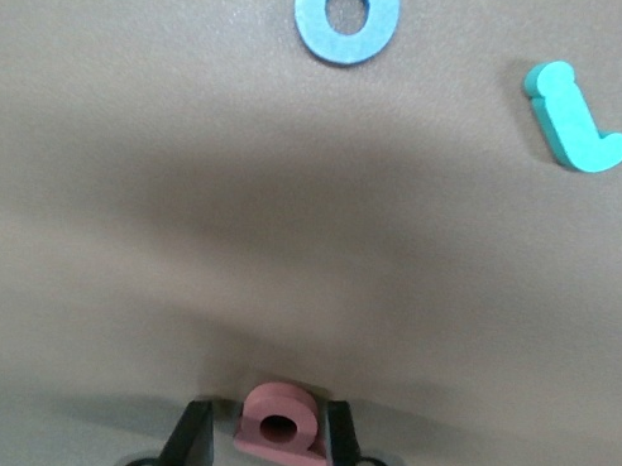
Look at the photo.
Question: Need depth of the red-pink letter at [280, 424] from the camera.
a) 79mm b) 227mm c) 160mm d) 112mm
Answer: c

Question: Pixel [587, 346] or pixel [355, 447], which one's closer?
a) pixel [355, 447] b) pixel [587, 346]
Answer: a

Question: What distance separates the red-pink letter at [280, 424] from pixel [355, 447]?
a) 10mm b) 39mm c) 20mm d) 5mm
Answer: b

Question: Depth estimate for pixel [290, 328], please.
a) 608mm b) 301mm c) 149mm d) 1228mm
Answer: c

